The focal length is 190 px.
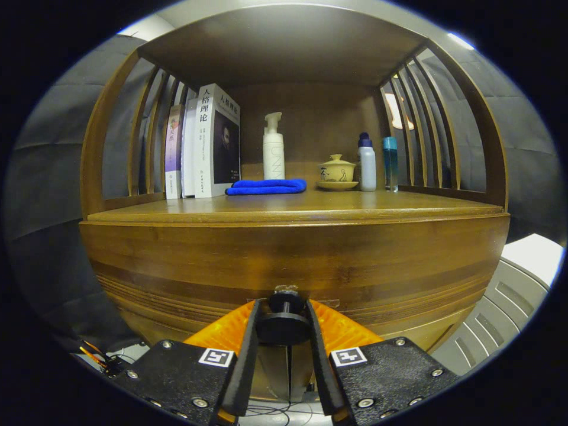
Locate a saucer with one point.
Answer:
(337, 186)

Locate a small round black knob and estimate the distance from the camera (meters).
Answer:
[283, 324], 0.107 meters

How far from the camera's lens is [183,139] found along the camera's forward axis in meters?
0.322

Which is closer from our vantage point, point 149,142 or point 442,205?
point 442,205

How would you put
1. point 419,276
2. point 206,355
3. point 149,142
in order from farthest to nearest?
point 149,142
point 419,276
point 206,355

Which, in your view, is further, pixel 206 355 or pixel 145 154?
pixel 145 154

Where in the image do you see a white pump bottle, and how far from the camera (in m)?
(273, 149), 0.377 m

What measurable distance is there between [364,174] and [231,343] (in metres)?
0.378

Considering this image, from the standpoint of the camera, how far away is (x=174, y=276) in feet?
0.515

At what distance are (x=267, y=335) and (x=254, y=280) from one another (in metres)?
0.055

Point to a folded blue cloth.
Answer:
[267,187]

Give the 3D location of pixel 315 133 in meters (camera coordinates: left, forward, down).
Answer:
(-0.080, 0.460, -0.237)

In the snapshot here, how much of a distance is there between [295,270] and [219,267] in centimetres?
6.4

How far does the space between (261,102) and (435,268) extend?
0.558 m

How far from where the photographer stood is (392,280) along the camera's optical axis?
0.473 ft

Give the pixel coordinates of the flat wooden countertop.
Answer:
(323, 207)

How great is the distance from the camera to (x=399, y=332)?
5.69 inches

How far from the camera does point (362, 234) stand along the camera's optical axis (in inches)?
5.63

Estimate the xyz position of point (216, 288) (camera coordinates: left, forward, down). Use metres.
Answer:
(0.059, 0.152, 0.076)

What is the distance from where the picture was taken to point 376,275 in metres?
0.145

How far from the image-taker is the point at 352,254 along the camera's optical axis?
0.474 feet

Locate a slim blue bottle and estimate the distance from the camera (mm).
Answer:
(390, 163), 374 mm

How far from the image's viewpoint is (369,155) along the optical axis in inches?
13.60
